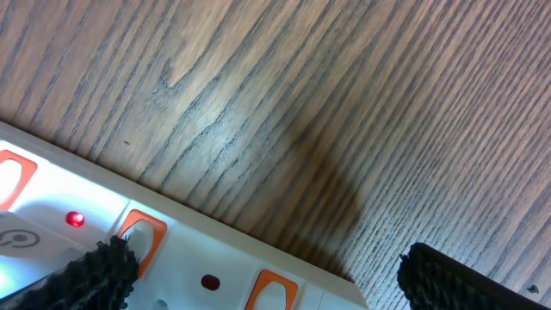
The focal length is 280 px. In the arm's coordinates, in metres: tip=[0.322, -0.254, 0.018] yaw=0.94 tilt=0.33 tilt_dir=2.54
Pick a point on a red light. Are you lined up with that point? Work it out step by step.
Red light: pixel (75, 218)
Spot straight below the gripper: (273, 225)
Offset right in the image ≈ -0.071 m
Offset up in the image ≈ 0.010 m
Image right, in the arm's axes = (cos(yaw), sin(yaw)) = (cos(0.94), sin(0.94)) = (0.590, 0.808)
Image up, in the arm's axes = (-sin(yaw), cos(yaw)) = (-0.808, 0.590)
Move = offset right · image right + offset up · image up = -0.071 · (0.590, 0.808) + 0.010 · (-0.808, 0.590) = (-0.050, -0.051) m
New position = tip + move = (0.322, -0.254) + (-0.050, -0.051) = (0.272, -0.305) m
Length of the move = √((-0.050)² + (-0.051)²) = 0.071 m
Lined up (within 0.02 m)? 0.071 ≥ 0.02, so no
